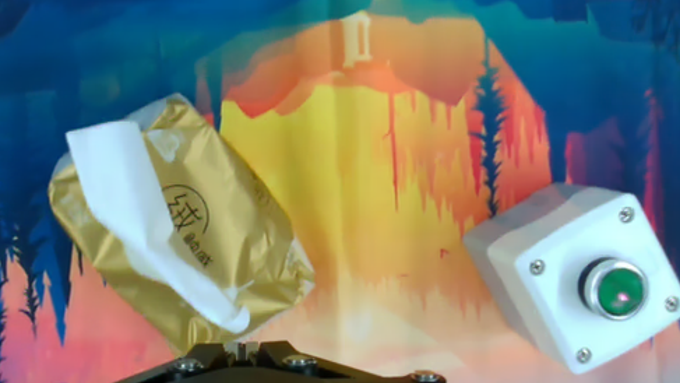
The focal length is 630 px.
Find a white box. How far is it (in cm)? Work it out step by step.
Pixel: (577, 274)
Endpoints: (534, 194), (624, 353)
Size in the image = √((624 - 534)² + (353 - 194)²) = 183 px
Physical size ≈ 9.7 cm
Depth = focal length × physical size / size in the image = 630 × 9.7 / 183 = 33.4 cm
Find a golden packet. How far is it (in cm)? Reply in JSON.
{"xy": [179, 234], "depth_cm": 32.1}
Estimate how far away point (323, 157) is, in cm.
37.4
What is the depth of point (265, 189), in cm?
34.9
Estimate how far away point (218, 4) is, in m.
0.37
